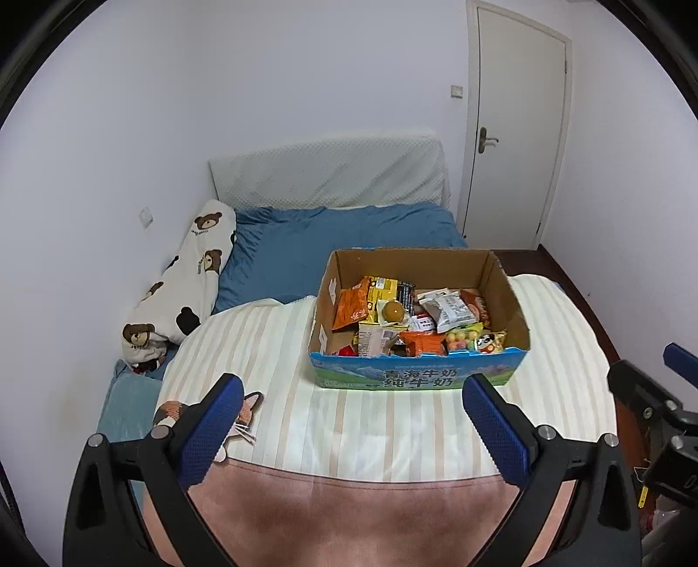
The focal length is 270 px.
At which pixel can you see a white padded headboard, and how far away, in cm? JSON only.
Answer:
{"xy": [331, 175], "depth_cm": 159.5}

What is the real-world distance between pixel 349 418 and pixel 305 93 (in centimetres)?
172.4

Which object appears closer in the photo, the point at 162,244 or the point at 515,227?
the point at 162,244

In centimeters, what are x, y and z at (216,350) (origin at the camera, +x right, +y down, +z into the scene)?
(-28.2, 11.2, 50.2)

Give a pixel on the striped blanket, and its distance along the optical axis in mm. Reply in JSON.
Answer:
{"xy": [371, 419], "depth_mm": 403}

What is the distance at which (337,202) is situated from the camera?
172.7 cm

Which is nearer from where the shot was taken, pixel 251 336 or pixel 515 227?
pixel 251 336

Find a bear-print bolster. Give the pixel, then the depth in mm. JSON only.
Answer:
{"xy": [187, 279], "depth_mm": 1063}

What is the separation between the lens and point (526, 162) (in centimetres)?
147.8

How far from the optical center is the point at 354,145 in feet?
4.805

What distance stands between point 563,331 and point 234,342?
70.6 centimetres

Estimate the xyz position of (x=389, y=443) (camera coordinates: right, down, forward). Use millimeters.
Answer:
(60, 230, 369)

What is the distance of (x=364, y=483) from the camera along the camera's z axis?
1.073ft

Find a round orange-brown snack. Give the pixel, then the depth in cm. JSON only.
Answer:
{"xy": [391, 311], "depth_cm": 48.6}

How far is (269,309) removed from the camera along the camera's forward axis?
1.879ft

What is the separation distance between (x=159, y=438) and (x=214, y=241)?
140.5 cm

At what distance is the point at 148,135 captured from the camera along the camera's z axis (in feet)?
2.800

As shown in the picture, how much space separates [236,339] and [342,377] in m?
0.251

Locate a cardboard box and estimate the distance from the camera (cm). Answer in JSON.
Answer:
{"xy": [504, 288], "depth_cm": 44.7}

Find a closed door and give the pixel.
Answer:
(514, 131)

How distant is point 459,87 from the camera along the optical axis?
1202 mm

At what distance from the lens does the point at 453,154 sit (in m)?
1.536
